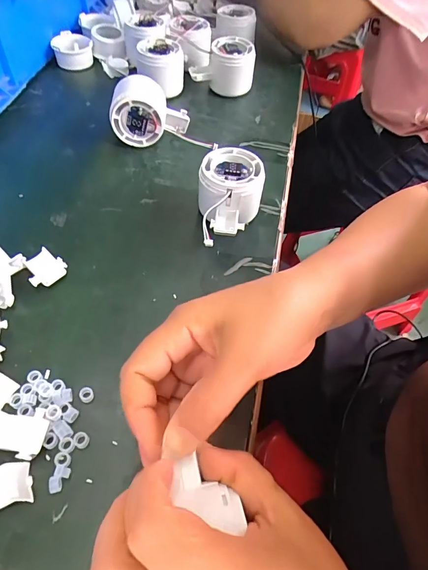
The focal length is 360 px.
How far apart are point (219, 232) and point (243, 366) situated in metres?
0.153

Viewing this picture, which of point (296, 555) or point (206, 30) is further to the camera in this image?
point (206, 30)

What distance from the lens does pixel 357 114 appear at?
776mm

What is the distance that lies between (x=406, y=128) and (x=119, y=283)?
2.036 ft

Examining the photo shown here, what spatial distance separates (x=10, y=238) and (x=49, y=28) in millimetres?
339

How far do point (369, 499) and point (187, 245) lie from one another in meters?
0.314

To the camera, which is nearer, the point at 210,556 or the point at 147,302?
the point at 210,556

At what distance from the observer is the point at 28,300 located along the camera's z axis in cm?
28.3

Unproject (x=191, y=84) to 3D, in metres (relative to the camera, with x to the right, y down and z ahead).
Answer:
(-0.030, -0.265, 0.481)

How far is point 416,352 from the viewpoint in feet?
1.456

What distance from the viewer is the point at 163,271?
31.3 cm

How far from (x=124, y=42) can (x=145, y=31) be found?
3.8 centimetres

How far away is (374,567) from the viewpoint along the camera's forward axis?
0.343 m

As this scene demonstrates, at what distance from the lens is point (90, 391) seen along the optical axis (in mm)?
247

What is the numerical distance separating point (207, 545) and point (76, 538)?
0.375 feet

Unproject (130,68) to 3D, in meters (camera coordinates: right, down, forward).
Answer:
(-0.115, -0.299, 0.501)

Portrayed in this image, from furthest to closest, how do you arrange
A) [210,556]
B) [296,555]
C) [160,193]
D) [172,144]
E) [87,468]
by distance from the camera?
[172,144], [160,193], [87,468], [296,555], [210,556]

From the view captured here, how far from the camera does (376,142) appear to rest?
70.1 centimetres

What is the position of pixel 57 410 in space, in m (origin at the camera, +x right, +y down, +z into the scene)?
(-0.101, 0.081, 0.236)

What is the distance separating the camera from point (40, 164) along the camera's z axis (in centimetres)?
38.8

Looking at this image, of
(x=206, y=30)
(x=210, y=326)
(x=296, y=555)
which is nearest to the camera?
(x=296, y=555)

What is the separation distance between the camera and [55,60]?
495 millimetres

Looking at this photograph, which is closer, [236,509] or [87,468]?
[236,509]
